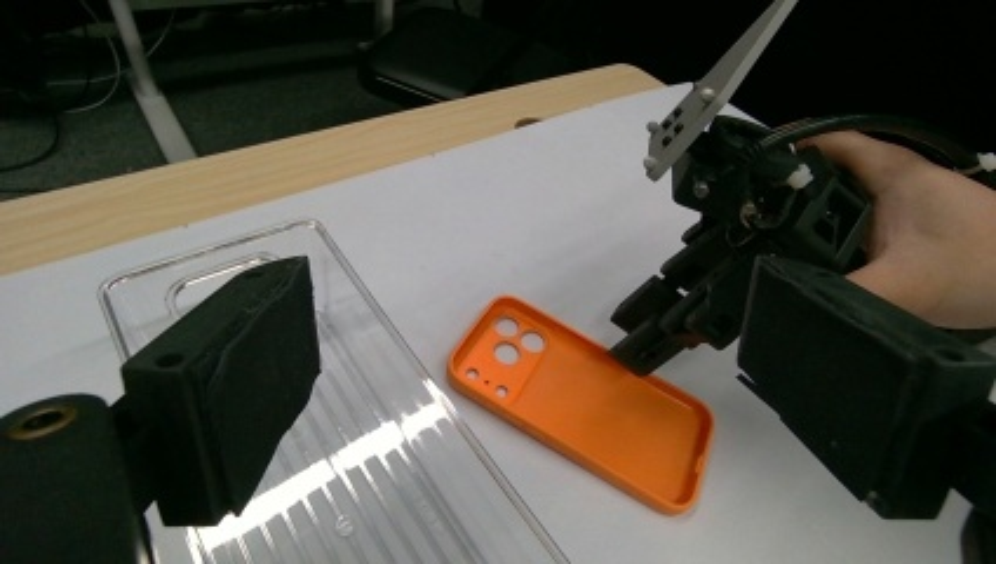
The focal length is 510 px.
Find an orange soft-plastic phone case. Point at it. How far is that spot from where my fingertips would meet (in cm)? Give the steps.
Where the fingertips would meet: at (543, 291), depth ≈ 11.2 cm
Orange soft-plastic phone case: at (614, 417), depth ≈ 30.1 cm
Ahead = object depth − fingertip depth = 30.1 − 11.2 = 18.9 cm
Right of the fingertips ≈ 5.9 cm
Down from the fingertips ≈ 7.8 cm
Straight-line distance = √(ahead² + right² + down²) = √(18.9² + 5.9² + 7.8²) = 21.3 cm
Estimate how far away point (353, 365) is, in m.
0.294
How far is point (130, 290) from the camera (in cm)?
22.5
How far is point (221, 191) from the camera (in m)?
0.397
